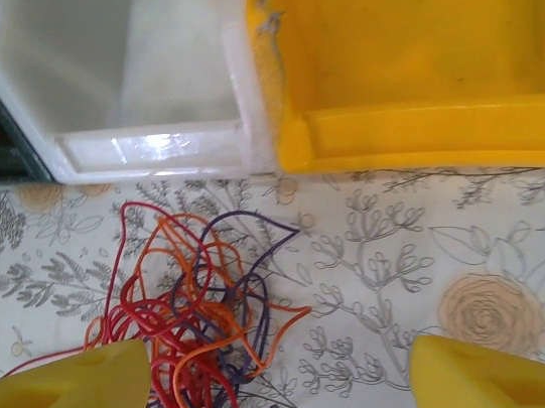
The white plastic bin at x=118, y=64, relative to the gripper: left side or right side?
left
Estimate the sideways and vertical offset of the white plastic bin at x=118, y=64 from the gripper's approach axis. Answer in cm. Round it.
left by 9 centimetres, up by 5 centimetres
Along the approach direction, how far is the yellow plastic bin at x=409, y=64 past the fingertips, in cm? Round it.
approx. 13 centimetres
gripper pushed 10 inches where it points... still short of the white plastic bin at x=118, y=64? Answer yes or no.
no
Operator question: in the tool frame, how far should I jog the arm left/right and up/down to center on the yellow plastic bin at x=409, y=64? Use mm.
right by 65 millimetres, up by 54 millimetres
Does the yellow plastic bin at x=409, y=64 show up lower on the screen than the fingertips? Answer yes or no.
no
